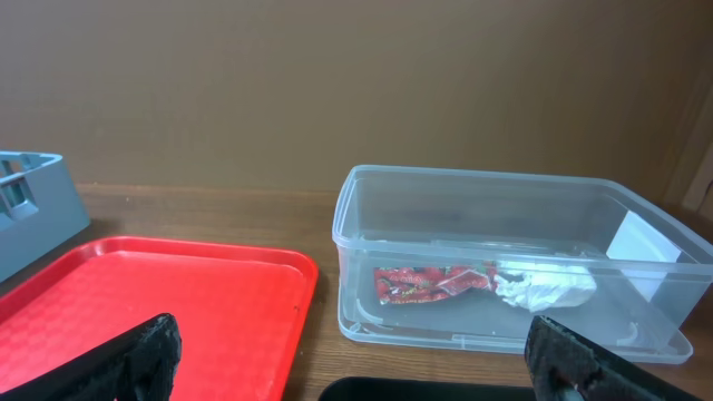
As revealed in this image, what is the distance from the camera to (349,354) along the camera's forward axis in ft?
1.045

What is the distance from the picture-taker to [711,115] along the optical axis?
0.530 m

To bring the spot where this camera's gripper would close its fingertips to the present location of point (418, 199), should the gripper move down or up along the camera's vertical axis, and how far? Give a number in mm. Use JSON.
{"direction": "up", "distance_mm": 34}

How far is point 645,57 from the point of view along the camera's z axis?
0.512 metres

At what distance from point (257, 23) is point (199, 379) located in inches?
18.27

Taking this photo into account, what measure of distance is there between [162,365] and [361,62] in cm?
51.9

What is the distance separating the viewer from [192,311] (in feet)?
1.188

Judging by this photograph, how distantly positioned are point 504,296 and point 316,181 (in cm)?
36.2

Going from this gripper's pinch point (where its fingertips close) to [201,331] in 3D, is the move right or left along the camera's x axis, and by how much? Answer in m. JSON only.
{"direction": "left", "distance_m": 0.143}

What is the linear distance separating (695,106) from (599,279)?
0.428 m

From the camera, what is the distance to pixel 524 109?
1.833ft

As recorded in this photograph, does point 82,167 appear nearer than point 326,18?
No

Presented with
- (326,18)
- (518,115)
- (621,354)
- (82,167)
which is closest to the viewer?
(621,354)

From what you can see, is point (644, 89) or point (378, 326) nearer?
point (378, 326)

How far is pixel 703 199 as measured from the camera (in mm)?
558

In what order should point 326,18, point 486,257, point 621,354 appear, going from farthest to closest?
point 326,18, point 621,354, point 486,257

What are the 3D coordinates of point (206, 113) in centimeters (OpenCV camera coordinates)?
(-23.7, -14.0, 58.3)

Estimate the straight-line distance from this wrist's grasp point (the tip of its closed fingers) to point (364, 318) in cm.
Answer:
26.8

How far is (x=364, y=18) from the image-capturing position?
51.3 cm

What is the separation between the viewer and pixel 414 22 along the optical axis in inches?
20.15

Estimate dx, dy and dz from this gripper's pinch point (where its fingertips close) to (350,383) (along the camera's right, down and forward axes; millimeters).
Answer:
(-1, 92, 152)

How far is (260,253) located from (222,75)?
0.298 metres

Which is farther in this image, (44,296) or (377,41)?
(377,41)

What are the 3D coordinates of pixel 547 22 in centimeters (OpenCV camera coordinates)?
(27.3, -24.8, 50.1)

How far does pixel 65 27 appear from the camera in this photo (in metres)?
0.536

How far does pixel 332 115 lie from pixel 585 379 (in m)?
0.538

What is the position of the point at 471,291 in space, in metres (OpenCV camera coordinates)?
(0.125, 0.097, 0.380)
